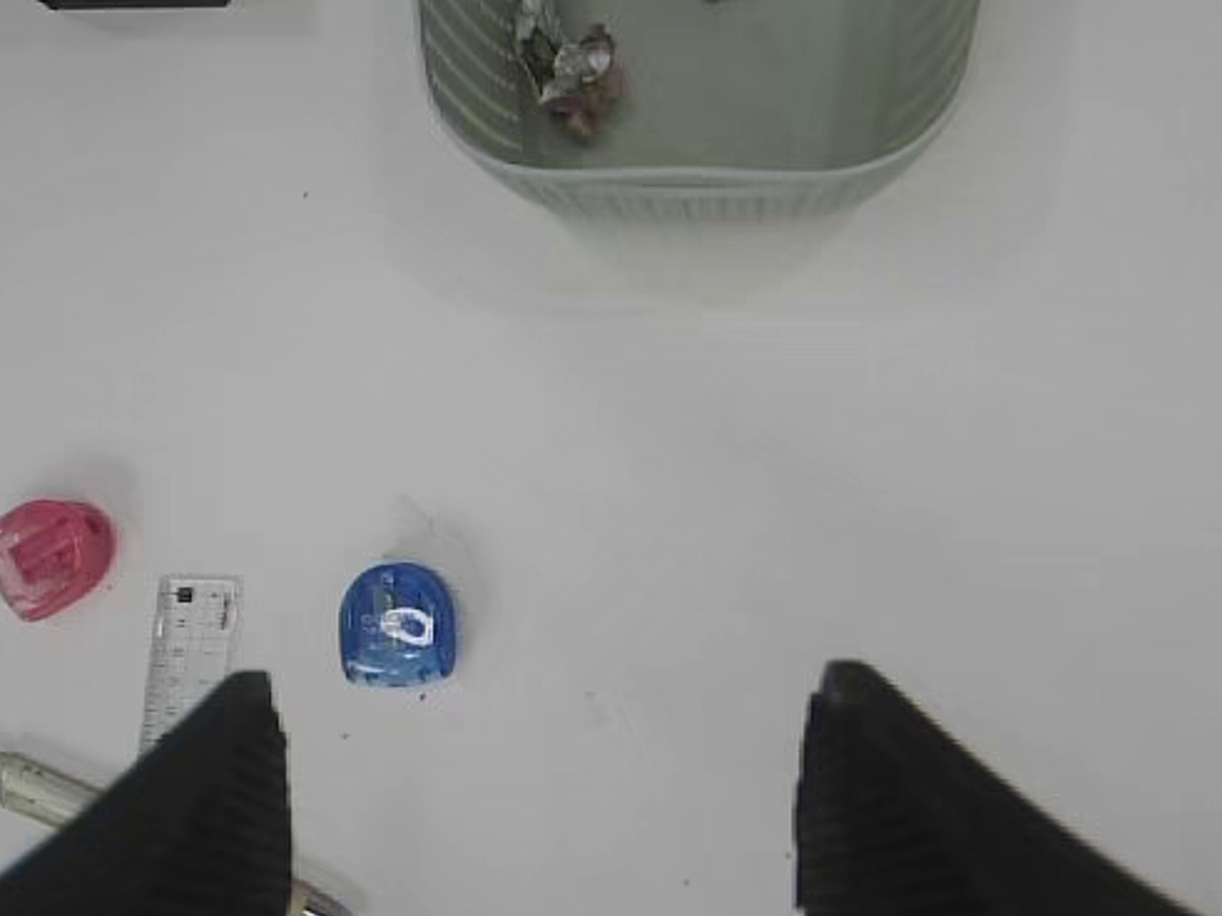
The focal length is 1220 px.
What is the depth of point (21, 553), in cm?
42.4
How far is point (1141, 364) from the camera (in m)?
0.388
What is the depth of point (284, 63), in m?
0.444
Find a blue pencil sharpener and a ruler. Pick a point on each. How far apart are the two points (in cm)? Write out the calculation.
Blue pencil sharpener: at (396, 618), depth: about 40.1 cm
Ruler: at (197, 606), depth: about 43.1 cm
Offset in the image plane: about 7.4 cm
Depth offset = 43.1 - 40.1 = 3.0 cm
Total distance = sqrt(offset in the image plane^2 + depth offset^2) = sqrt(7.4^2 + 3.0^2) = 8.0 cm
